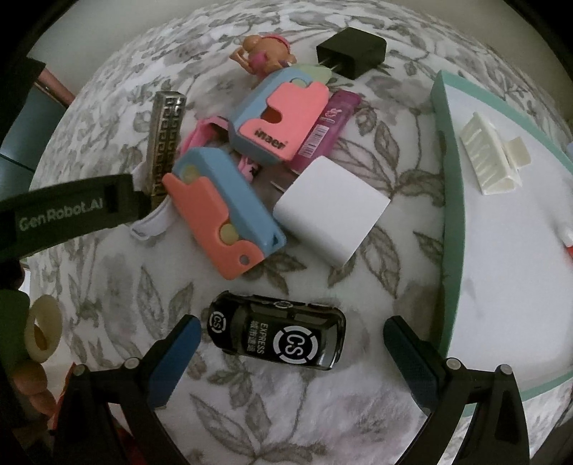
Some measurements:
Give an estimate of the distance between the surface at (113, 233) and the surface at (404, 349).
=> Around 21.5 centimeters.
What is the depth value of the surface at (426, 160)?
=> Around 11.4 centimeters.
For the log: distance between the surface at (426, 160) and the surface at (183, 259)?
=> Around 16.7 centimeters.
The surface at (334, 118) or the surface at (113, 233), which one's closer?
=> The surface at (334, 118).
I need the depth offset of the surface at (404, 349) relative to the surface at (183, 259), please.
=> Around -4.5 centimeters.
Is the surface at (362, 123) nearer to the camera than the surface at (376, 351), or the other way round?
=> The surface at (376, 351).
